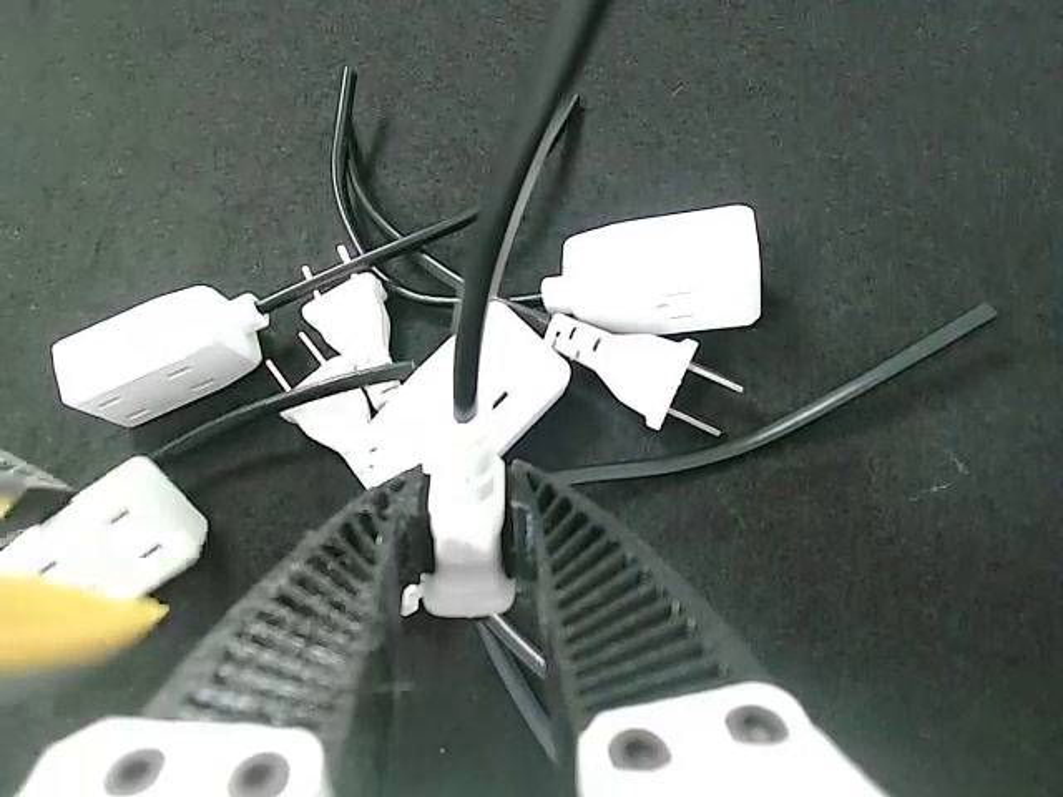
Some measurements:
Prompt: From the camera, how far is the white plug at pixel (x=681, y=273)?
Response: 18.5 centimetres.

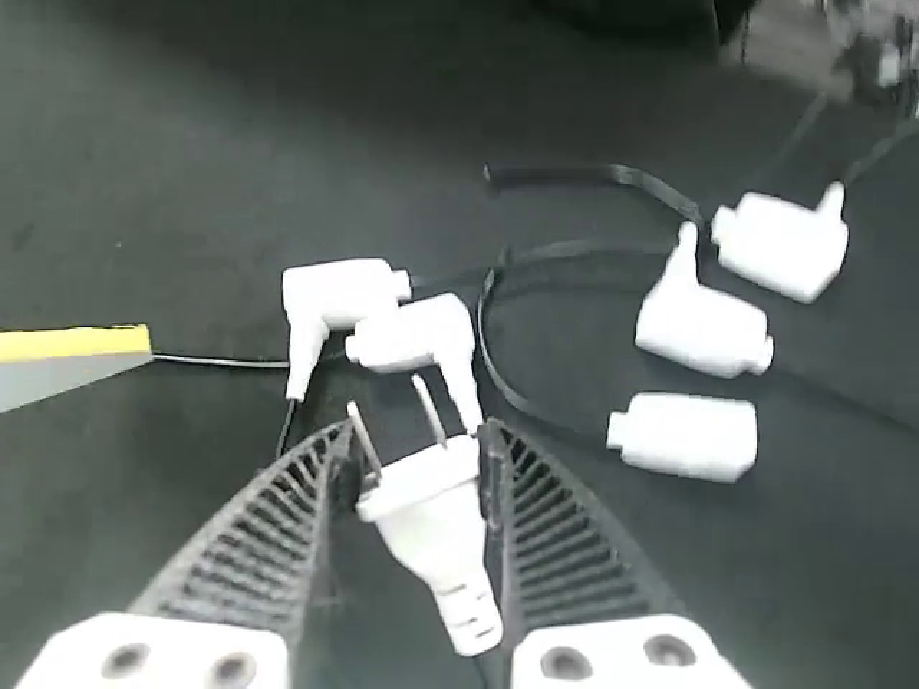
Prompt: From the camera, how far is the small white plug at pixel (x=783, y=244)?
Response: 30.1 centimetres.

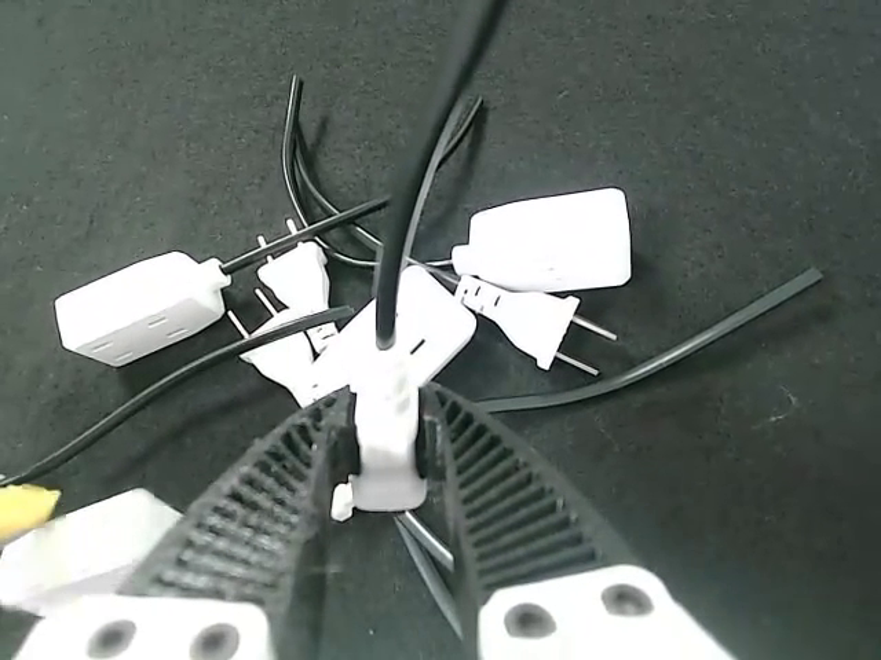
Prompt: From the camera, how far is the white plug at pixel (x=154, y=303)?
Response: 20.7 centimetres.

